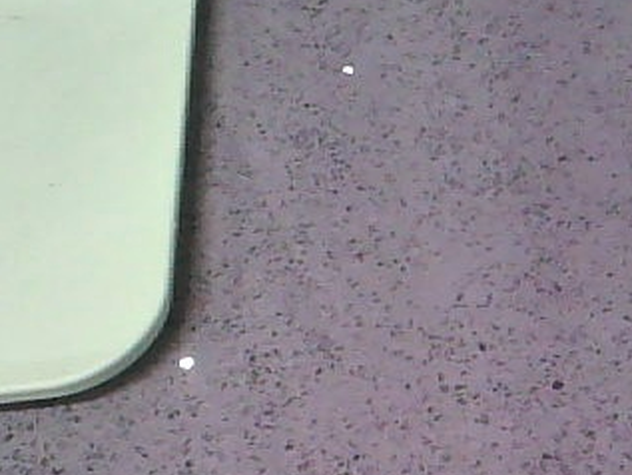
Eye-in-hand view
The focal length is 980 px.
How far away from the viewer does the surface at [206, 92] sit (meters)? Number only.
0.401
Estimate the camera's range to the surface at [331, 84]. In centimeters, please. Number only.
39.2
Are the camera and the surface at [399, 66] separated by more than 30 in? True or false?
False
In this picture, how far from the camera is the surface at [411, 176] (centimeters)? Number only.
35.3
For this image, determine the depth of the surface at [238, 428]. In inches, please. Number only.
11.7
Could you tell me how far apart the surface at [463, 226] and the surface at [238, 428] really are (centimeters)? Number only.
10.3
